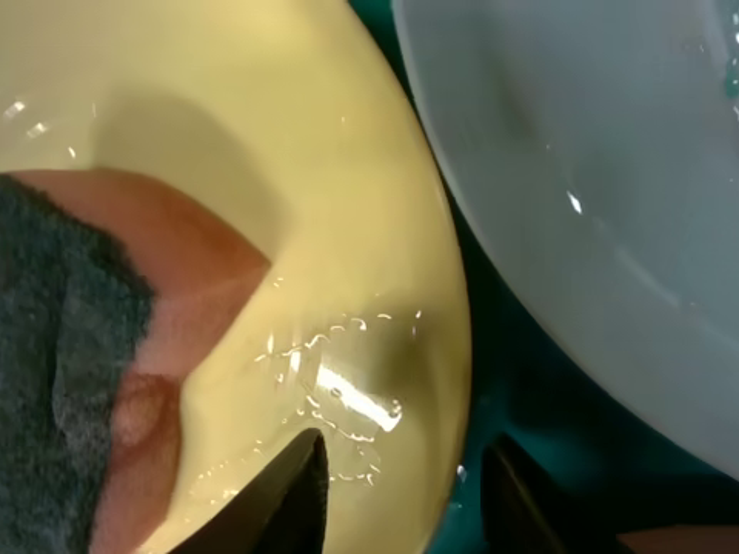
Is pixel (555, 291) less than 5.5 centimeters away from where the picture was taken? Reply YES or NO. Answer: NO
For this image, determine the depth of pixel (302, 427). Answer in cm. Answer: 12.2 centimeters
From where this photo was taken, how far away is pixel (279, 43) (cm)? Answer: 9.9 centimeters
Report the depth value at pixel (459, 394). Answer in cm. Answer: 10.0 centimeters
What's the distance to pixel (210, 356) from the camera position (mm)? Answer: 127 millimeters
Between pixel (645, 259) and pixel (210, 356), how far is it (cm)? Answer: 10.1 centimeters
